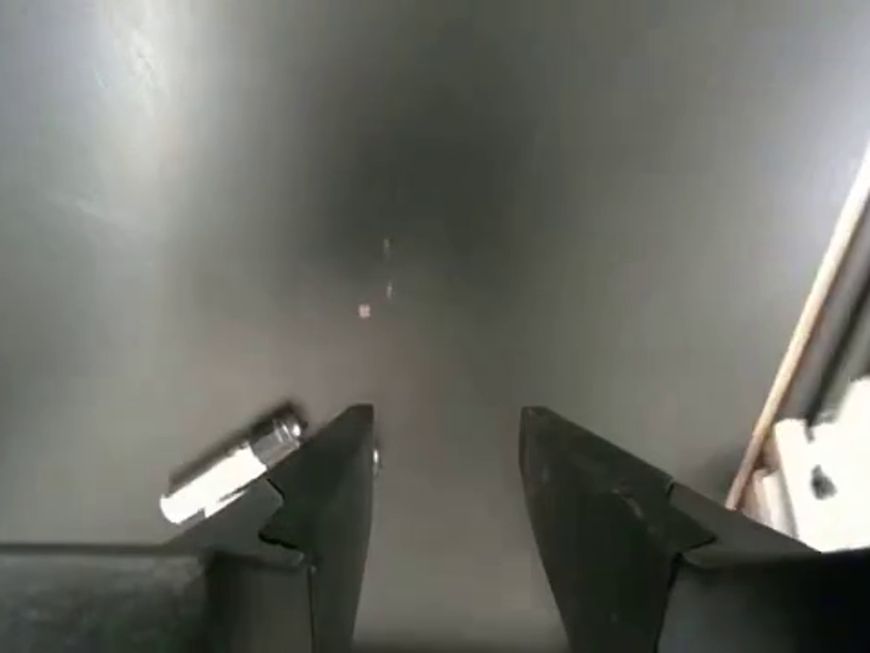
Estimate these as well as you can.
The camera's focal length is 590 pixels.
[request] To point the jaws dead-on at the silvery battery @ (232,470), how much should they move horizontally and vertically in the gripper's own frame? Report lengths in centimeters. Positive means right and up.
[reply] (-5.6, -4.1)
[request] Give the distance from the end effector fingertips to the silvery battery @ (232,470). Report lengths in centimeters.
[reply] 8.5
